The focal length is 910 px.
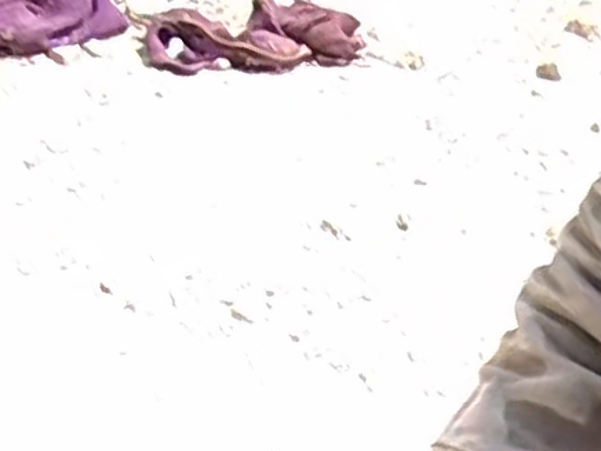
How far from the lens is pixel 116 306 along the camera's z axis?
1.916ft

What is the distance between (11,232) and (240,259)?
6.39 inches

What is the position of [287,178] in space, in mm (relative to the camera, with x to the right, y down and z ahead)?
(-11, -40, 771)

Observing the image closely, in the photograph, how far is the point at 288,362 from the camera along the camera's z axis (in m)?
0.591

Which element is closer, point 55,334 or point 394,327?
point 55,334

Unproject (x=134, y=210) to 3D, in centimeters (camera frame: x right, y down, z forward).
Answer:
(-12.5, -1.1, 67.9)

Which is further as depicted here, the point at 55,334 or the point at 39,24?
the point at 39,24

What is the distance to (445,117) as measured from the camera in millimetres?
928

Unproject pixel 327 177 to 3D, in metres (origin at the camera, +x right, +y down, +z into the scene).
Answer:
(0.023, -0.041, 0.783)

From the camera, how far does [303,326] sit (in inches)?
24.46

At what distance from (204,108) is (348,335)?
0.340 meters

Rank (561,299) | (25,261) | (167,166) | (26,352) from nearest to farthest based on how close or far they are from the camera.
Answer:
(561,299)
(26,352)
(25,261)
(167,166)

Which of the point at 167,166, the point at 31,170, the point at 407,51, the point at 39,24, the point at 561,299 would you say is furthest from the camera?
the point at 407,51

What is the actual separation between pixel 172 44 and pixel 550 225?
421 millimetres

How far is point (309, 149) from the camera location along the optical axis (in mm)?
815

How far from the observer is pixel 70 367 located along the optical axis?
54.0 cm

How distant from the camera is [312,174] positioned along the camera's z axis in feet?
2.561

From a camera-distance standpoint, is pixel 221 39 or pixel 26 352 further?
pixel 221 39

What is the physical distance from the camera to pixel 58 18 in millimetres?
927

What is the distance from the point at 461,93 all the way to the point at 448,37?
0.177m

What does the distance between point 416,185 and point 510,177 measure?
10.5 cm

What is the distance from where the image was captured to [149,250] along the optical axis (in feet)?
2.094

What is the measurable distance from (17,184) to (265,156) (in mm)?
226
